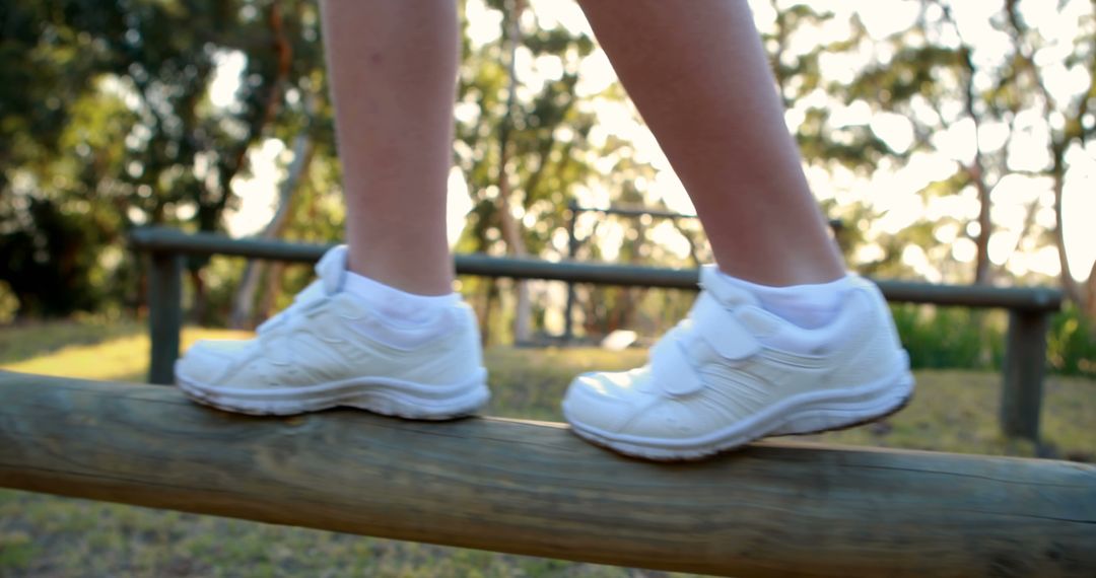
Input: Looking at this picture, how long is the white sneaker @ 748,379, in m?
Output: 0.233 m
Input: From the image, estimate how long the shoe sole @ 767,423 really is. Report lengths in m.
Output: 0.225 m
